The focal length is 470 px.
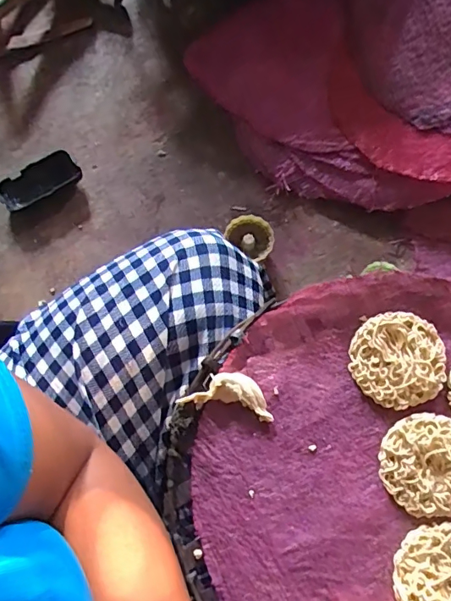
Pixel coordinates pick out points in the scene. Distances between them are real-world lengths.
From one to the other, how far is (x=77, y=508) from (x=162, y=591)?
73 mm

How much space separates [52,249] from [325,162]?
0.39 m

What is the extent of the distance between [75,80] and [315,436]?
24.57 inches

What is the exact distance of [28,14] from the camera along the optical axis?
27.68 inches

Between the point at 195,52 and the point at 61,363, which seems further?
the point at 195,52

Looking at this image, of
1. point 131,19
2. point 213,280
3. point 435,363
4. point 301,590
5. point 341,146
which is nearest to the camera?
point 301,590

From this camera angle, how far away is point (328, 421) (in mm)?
372

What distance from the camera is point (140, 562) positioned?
0.28 meters

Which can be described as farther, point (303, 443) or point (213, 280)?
point (213, 280)

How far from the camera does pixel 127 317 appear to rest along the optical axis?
1.343 ft

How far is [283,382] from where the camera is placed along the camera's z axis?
38.2 centimetres

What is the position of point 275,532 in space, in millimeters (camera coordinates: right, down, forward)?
(38, 178, 348)

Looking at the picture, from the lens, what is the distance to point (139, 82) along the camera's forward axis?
0.72m

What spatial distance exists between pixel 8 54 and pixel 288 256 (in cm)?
50.7

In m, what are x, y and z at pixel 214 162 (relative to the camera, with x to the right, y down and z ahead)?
(-0.016, -0.196, 0.687)

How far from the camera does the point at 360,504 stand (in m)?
0.35

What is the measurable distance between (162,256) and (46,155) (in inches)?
13.33

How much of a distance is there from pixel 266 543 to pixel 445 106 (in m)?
0.59

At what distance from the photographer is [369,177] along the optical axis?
64.4 cm

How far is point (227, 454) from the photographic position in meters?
0.36

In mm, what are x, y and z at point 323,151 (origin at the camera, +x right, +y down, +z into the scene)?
(132, -198, 649)

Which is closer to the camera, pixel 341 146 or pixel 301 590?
pixel 301 590

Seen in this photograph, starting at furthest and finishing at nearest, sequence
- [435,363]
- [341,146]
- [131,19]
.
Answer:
[131,19]
[341,146]
[435,363]
